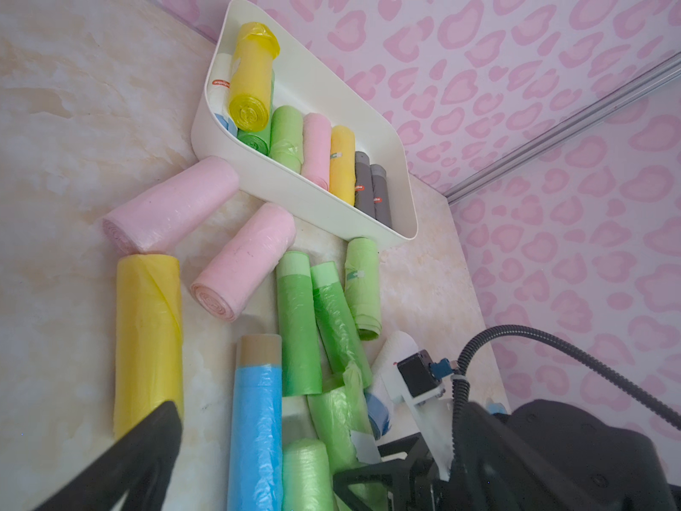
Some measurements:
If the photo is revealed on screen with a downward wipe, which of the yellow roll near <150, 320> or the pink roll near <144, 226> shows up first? the pink roll
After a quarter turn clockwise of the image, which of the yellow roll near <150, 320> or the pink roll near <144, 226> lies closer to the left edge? the yellow roll
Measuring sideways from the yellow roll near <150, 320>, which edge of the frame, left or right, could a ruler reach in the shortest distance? left
